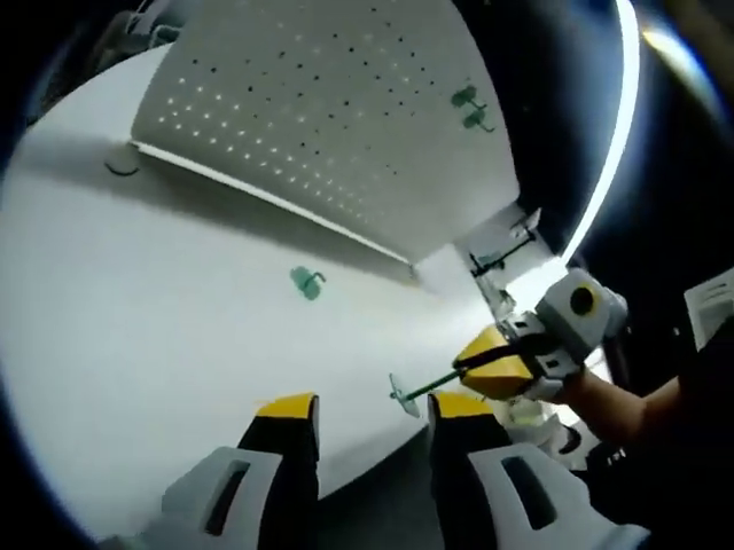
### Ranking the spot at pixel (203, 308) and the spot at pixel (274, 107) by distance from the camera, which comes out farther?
The spot at pixel (274, 107) is the farther one.

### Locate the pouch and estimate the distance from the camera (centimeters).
The camera can't see the pouch from here.

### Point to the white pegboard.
(333, 103)

